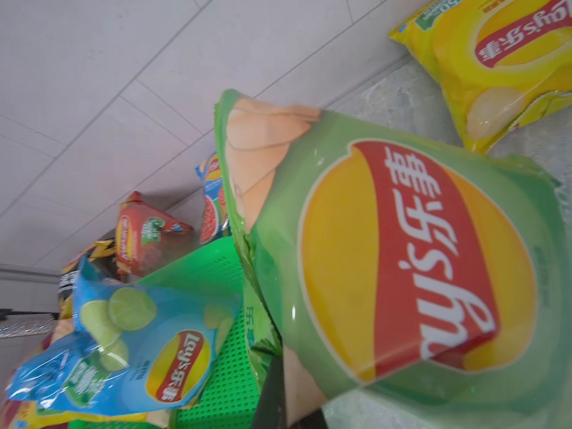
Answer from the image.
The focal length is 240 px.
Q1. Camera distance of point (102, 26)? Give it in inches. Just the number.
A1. 11

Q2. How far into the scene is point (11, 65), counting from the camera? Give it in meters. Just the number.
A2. 0.28

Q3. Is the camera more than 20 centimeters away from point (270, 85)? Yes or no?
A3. Yes

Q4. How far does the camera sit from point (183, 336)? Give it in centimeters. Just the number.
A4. 28

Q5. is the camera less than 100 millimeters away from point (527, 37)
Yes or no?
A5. No

